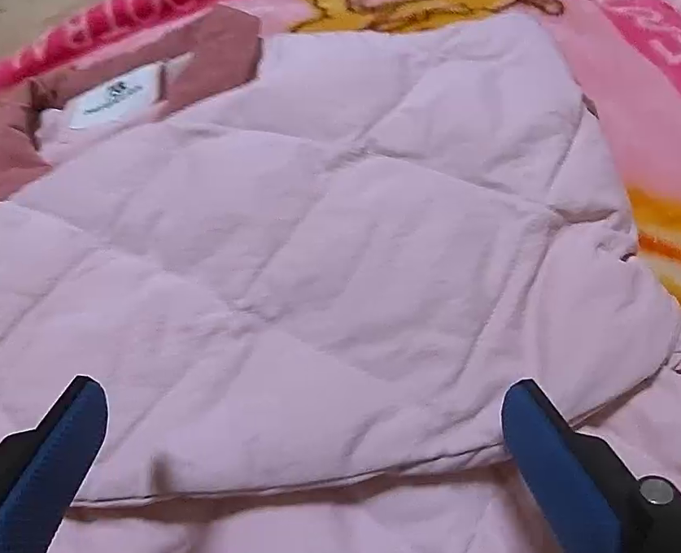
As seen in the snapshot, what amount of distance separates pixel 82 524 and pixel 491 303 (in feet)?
0.51

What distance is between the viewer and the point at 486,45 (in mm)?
205

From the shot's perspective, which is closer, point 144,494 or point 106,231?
point 144,494

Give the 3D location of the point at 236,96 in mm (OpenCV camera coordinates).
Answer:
(-48, -83, 217)

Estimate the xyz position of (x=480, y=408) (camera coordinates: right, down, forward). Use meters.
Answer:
(0.038, 0.036, 0.129)

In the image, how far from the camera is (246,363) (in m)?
0.15

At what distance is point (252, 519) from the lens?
14.0 centimetres

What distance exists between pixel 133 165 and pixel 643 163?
250 mm

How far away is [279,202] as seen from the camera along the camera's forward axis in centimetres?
17.8

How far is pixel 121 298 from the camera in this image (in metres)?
0.17

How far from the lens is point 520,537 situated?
0.401 ft

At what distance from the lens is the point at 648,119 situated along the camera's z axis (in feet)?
0.77

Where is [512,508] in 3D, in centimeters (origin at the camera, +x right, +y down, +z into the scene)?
(5.1, 6.7, 12.8)

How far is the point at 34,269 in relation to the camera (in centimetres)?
18.1

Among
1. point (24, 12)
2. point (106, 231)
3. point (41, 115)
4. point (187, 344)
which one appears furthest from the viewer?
point (24, 12)

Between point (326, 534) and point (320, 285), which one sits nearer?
point (326, 534)

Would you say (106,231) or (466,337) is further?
(106,231)

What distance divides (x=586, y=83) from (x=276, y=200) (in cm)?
21.1

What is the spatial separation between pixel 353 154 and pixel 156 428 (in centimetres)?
11.8

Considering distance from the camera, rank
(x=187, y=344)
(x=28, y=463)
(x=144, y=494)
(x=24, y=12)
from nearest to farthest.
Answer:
(x=28, y=463)
(x=144, y=494)
(x=187, y=344)
(x=24, y=12)

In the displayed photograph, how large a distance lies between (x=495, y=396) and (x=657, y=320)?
0.06 meters

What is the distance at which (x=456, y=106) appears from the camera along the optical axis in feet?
0.60
